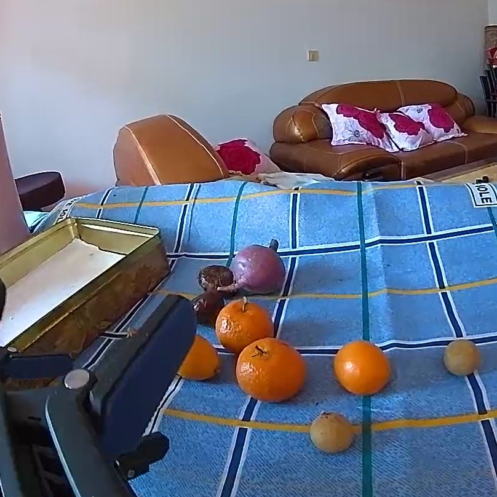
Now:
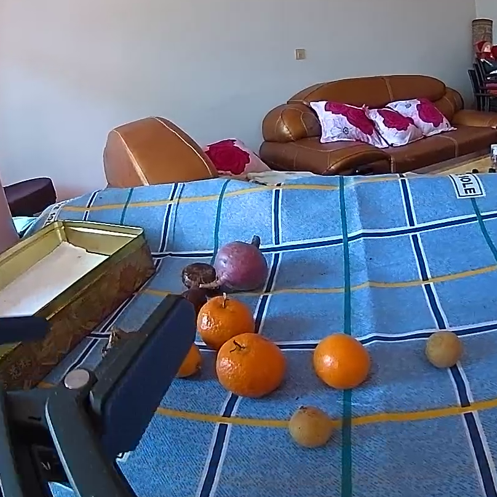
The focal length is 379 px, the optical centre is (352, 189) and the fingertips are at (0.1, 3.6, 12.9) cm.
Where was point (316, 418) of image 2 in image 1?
[337, 423]
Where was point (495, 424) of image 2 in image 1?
out of view
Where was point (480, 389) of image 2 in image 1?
out of view
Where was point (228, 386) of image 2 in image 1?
[248, 390]
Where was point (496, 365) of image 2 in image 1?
out of view
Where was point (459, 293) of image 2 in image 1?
[475, 302]
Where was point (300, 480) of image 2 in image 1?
[321, 484]
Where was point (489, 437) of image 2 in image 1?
out of view
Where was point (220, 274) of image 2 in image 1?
[238, 277]
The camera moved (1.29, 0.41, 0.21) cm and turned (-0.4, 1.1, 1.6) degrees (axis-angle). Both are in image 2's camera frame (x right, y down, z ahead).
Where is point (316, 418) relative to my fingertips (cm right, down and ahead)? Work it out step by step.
In image 1: (337, 423)
Lens distortion: too large to triangulate
Estimated depth ≈ 19.0 cm
Right of the camera ≈ -2.1 cm
Down from the camera ≈ 13.2 cm
From the fingertips = (right, down, depth) − fingertips = (-2.1, 13.2, 19.0) − (0.1, 3.6, 12.9) = (-2.2, 9.6, 6.1) cm
Would closing now pinch that exact spot? no
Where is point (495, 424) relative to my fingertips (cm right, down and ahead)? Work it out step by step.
In image 1: out of view, so can't triangulate
Estimated depth ≈ 18.7 cm
Right of the camera ≈ 8.7 cm
Down from the camera ≈ 14.4 cm
From the fingertips = (right, down, depth) − fingertips = (8.7, 14.4, 18.7) − (0.1, 3.6, 12.9) = (8.6, 10.8, 5.8) cm
Would closing now pinch that exact spot? no
